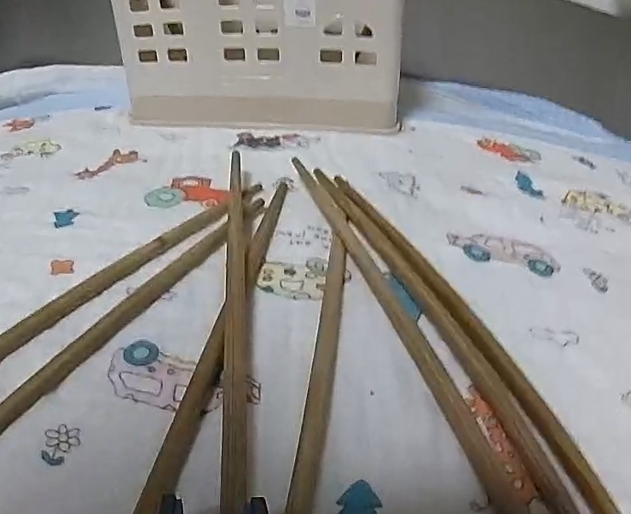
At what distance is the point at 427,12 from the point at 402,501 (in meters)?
0.404

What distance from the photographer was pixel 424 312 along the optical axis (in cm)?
20.1

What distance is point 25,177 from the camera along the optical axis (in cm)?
30.0

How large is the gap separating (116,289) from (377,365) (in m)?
0.111

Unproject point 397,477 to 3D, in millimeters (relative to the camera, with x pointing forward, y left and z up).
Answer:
(142, -26, -62)

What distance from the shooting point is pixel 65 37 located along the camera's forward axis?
422mm

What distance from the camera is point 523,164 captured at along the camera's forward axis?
0.338 metres

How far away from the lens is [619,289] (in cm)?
23.1

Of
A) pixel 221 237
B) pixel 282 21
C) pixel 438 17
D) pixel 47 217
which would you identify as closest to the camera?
pixel 221 237

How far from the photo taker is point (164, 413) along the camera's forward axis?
0.513ft

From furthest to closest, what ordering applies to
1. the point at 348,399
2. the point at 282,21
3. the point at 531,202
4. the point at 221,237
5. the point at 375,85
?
the point at 375,85, the point at 282,21, the point at 531,202, the point at 221,237, the point at 348,399

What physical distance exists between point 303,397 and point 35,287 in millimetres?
131

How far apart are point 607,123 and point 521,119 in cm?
11.5

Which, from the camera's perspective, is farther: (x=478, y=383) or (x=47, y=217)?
(x=47, y=217)

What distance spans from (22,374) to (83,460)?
0.050m

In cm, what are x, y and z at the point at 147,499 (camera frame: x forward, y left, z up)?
(12.8, 4.6, -6.6)

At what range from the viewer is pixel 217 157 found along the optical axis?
0.313 m

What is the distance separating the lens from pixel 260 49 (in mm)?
326

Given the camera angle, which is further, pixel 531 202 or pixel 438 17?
pixel 438 17

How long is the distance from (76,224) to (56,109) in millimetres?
219

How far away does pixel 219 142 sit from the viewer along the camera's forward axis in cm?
33.4

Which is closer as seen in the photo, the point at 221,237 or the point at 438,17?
the point at 221,237

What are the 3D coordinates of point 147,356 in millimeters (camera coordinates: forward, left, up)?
(176, 59, -34)
